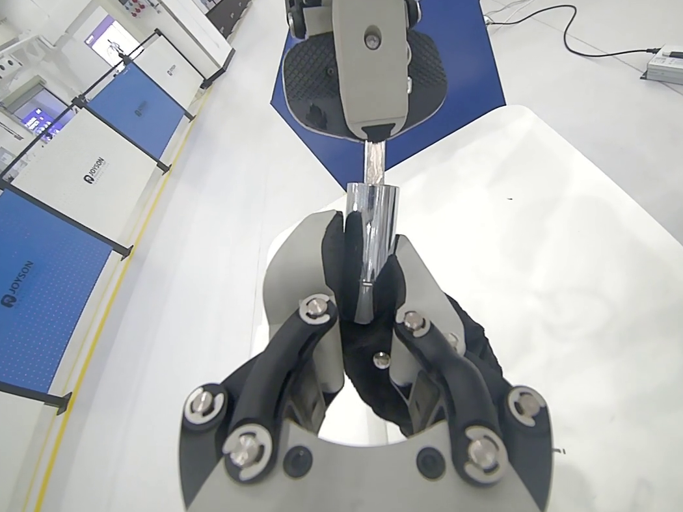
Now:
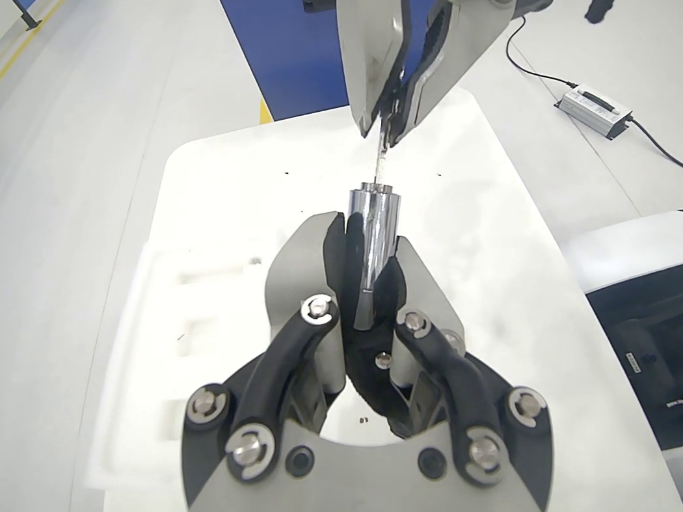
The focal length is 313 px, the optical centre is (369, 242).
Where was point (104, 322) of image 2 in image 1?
hidden
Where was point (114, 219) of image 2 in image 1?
[245, 307]
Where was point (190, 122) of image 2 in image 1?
[289, 211]
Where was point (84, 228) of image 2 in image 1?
[224, 318]
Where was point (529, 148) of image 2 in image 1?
[626, 132]
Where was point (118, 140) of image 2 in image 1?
[239, 241]
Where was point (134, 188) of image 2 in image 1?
[256, 277]
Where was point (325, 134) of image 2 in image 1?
hidden
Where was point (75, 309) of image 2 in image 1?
hidden
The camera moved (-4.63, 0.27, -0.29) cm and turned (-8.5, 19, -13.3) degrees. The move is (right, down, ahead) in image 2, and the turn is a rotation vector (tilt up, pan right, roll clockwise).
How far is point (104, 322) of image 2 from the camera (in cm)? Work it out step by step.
Match in image 1: hidden, so can't triangulate
Estimated depth ≈ 110.8 cm
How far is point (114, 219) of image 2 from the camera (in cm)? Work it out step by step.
Match in image 1: (245, 307)
Lens distortion: too large to triangulate
Estimated depth ≈ 134.9 cm
